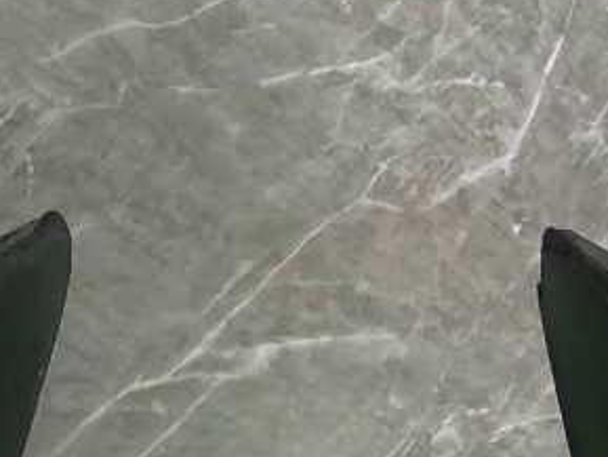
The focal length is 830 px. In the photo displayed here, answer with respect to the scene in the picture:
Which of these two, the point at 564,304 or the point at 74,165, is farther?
the point at 74,165

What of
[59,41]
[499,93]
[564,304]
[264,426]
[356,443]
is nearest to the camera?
[564,304]

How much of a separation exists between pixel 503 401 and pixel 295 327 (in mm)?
162

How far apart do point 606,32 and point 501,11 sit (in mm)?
104

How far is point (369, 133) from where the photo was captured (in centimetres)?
43.2

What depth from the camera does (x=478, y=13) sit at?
0.470m

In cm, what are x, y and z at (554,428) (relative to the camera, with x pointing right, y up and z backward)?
(16.0, -12.6, -53.2)

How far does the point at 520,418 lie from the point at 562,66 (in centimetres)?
22.1

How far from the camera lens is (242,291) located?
0.396 metres

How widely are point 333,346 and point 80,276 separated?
139 millimetres

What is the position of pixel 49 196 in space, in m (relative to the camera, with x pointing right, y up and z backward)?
(-0.104, 0.014, -0.342)

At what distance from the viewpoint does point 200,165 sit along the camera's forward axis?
1.242 feet

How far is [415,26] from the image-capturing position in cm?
44.4

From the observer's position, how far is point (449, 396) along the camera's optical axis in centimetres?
47.8

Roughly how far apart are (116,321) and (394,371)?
162mm

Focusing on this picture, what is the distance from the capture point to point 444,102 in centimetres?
46.0

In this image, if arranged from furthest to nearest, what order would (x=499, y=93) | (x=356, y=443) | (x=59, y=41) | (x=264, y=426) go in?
1. (x=499, y=93)
2. (x=356, y=443)
3. (x=264, y=426)
4. (x=59, y=41)

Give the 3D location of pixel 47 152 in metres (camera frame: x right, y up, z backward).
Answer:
(-0.105, 0.032, -0.340)

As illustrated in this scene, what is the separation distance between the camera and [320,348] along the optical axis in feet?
1.393

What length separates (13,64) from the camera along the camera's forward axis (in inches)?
12.95

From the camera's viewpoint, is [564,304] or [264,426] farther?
[264,426]

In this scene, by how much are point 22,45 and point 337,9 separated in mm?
160
